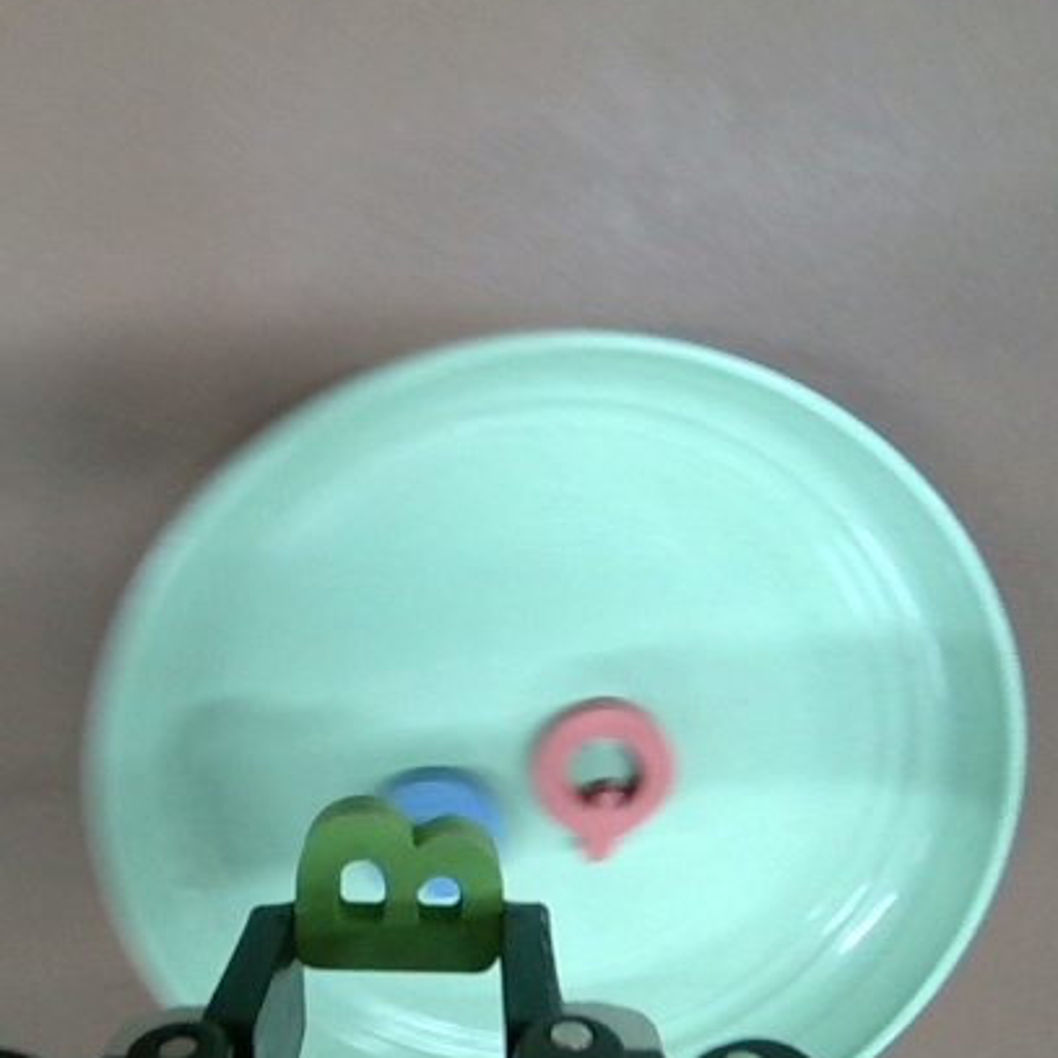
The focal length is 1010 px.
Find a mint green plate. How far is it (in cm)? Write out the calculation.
Location: (513, 529)
Opposite edges: (113, 635), (1022, 741)
Apparent span = sqrt((1022 - 113)**2 + (741 - 635)**2) = 915 px
Actual span ~ 19.1 cm
Distance from the camera = focal length * actual span / apparent span = 1010 * 19.1 / 915 = 21.1 cm
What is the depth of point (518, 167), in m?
0.206
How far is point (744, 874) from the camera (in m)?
0.247
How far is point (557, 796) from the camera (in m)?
0.236
